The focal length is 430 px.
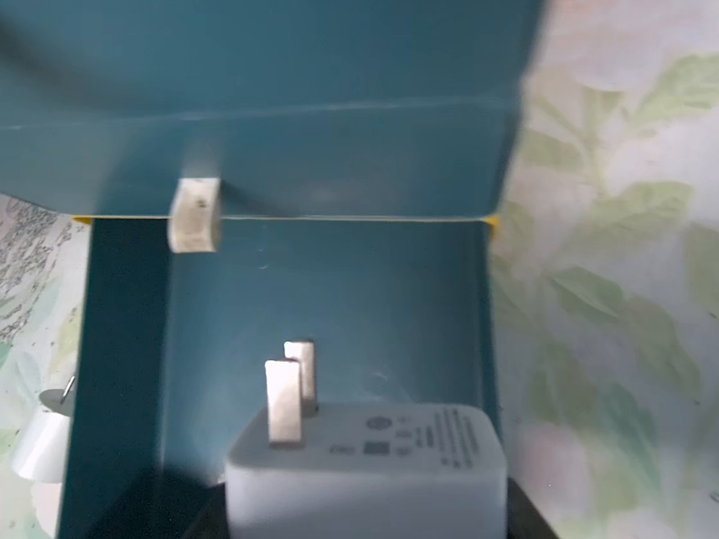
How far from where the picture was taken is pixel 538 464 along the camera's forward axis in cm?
20.7

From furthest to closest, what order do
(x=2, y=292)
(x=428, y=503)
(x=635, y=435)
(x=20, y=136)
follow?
1. (x=2, y=292)
2. (x=635, y=435)
3. (x=20, y=136)
4. (x=428, y=503)

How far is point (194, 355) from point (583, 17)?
0.28 metres

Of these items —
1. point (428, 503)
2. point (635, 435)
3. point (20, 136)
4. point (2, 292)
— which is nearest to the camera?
point (428, 503)

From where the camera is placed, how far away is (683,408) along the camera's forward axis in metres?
0.20

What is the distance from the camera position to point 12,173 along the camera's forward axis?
0.13 m

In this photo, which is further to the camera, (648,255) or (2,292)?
(2,292)

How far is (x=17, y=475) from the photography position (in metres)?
0.27

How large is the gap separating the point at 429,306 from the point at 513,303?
0.136 feet

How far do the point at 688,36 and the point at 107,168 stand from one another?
0.915 ft

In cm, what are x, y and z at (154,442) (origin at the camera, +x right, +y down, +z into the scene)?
(-11.3, 8.8, 24.1)

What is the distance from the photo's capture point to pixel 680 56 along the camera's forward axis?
22.3 centimetres

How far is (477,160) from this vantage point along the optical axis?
10.1 centimetres

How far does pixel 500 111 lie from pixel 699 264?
18.5 cm

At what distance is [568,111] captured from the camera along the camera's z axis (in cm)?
23.1

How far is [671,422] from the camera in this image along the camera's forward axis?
19.9cm

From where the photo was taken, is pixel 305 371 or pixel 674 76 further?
pixel 674 76

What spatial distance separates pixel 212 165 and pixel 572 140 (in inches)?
7.59

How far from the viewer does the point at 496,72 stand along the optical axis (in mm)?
69

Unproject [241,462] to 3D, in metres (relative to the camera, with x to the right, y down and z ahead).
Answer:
(-0.020, 0.031, 0.076)

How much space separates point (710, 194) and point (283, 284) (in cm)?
21.8

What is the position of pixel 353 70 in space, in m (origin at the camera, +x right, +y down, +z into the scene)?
(-0.001, -0.031, 0.071)

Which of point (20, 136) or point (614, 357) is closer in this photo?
point (20, 136)
